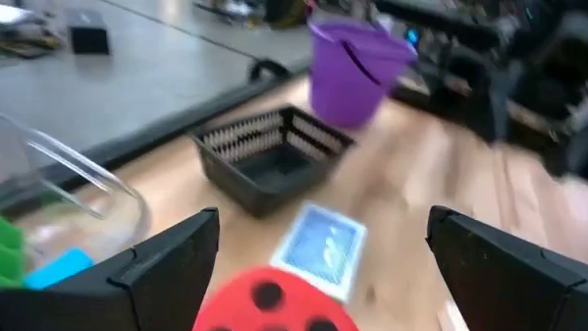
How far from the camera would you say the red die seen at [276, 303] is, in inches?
6.2 in.
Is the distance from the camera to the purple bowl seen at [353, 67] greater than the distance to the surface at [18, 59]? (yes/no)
No.
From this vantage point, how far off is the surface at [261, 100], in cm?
53.0 cm.
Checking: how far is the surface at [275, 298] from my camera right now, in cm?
16.0 cm.
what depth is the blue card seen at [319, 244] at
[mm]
280 mm.
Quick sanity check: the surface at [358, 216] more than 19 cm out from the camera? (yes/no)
Yes.
